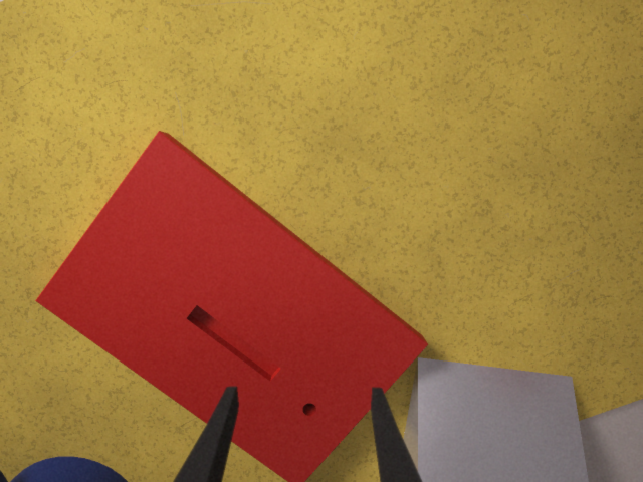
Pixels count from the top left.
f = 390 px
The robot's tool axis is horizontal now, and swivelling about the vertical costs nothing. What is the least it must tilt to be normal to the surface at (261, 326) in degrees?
90
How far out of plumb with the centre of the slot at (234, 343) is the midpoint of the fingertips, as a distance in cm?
4
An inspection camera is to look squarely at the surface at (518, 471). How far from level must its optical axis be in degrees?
56
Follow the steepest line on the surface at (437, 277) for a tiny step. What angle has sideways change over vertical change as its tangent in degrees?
90
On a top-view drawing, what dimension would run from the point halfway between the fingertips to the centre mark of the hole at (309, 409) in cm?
5
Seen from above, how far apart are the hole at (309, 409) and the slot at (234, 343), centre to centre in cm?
5
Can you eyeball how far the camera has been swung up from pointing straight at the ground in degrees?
9
